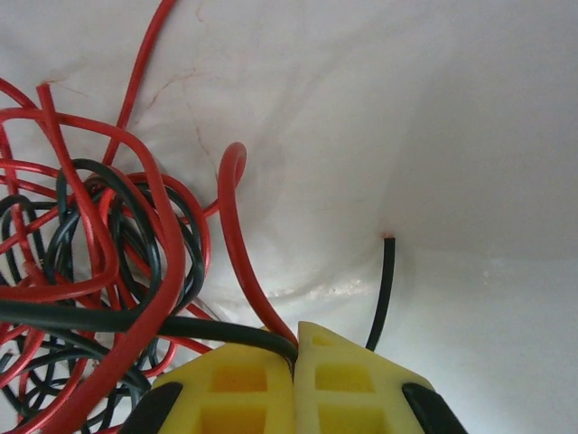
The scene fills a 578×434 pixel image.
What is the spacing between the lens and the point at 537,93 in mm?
87

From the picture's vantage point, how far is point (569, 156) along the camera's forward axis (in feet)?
0.29

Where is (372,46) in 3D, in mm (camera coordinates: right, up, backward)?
(23, 46, -95)

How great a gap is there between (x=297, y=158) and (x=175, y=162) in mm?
44

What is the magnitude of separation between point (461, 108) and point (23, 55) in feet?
0.50

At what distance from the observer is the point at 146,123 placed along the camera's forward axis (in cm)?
12.3

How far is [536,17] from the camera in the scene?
0.08 metres

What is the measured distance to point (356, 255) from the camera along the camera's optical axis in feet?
0.37

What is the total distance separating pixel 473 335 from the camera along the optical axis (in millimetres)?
109

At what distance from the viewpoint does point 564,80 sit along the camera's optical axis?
0.09 metres

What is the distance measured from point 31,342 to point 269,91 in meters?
0.14

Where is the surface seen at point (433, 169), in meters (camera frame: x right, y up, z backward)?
(0.041, 0.013, -0.099)

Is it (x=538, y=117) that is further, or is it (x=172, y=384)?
(x=538, y=117)

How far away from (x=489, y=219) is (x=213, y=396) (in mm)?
84

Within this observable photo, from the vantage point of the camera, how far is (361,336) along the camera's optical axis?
0.12 metres

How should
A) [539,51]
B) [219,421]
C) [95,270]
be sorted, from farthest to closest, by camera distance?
1. [95,270]
2. [539,51]
3. [219,421]

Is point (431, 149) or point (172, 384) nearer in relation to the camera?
point (172, 384)
